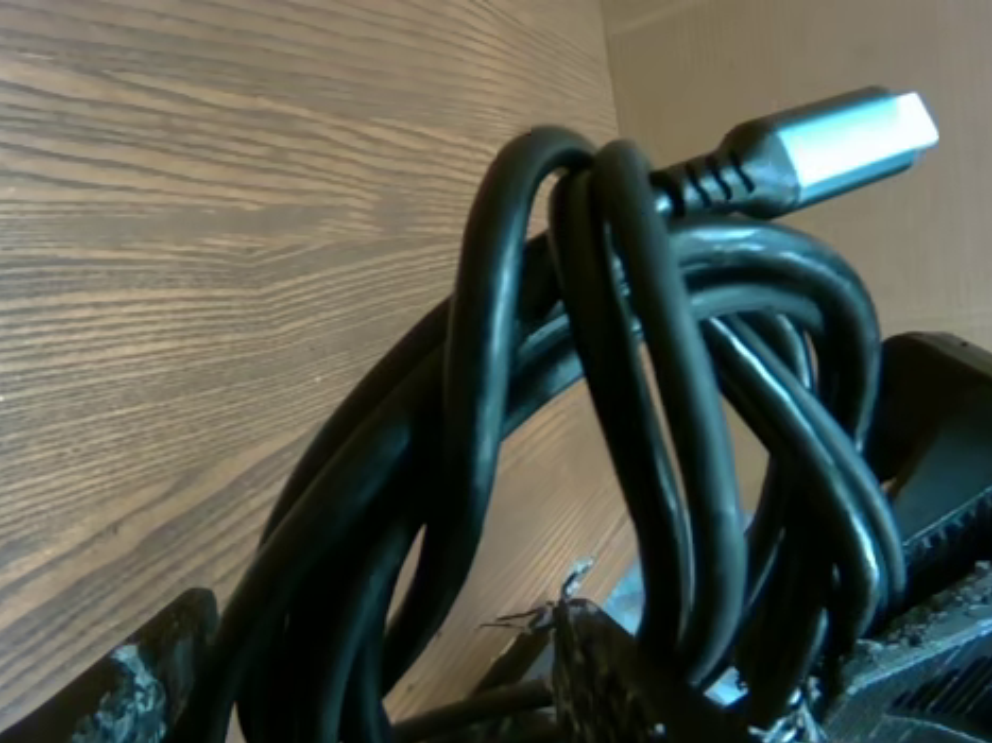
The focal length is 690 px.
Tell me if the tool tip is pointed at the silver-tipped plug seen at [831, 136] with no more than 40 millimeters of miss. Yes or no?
No.
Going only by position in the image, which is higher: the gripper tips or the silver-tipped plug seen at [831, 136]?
The silver-tipped plug seen at [831, 136].
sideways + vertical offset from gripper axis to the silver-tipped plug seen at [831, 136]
6.5 centimeters to the right, then 6.0 centimeters up.
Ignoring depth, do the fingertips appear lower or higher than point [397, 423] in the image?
Lower.
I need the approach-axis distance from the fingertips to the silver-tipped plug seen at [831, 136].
About 3.6 centimeters.
